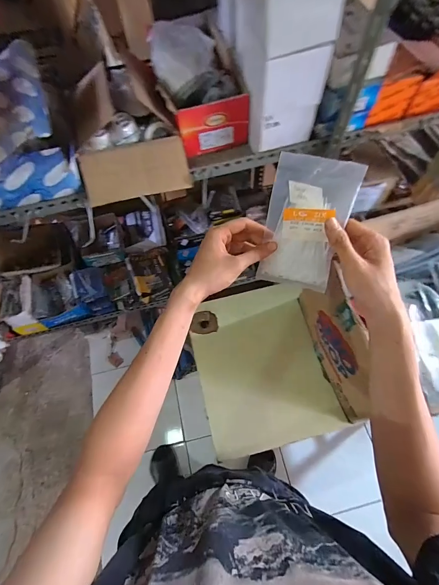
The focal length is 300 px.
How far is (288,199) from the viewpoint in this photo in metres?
0.364

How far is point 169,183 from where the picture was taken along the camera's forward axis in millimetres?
616

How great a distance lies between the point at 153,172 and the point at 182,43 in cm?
25.9

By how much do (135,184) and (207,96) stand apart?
0.754ft

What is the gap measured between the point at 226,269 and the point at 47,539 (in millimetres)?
308

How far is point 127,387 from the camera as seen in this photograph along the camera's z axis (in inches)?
13.66

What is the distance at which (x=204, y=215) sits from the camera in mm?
1180

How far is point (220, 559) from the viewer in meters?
0.246

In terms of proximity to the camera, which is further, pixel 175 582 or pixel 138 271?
pixel 138 271

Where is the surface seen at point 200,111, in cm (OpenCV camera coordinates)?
(-3.7, -35.5, 59.3)

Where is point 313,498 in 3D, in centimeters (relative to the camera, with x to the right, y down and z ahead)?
(33.5, 73.7, 108.0)

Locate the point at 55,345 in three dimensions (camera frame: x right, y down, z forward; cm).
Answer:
(-84.7, 27.3, 155.4)

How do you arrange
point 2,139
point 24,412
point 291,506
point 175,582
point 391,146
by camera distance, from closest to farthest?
point 175,582 < point 291,506 < point 2,139 < point 391,146 < point 24,412

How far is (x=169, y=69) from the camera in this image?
582 millimetres

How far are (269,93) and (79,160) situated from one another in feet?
1.240

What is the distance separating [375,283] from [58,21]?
99.2 centimetres

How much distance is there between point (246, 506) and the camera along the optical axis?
1.198 feet

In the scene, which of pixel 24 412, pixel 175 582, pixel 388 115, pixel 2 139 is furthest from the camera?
pixel 24 412

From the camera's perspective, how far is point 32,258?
43.03 inches

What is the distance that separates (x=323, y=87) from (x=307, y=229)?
1.138ft

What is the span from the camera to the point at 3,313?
0.978 metres

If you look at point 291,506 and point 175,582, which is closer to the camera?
point 175,582

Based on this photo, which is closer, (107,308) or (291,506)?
(291,506)
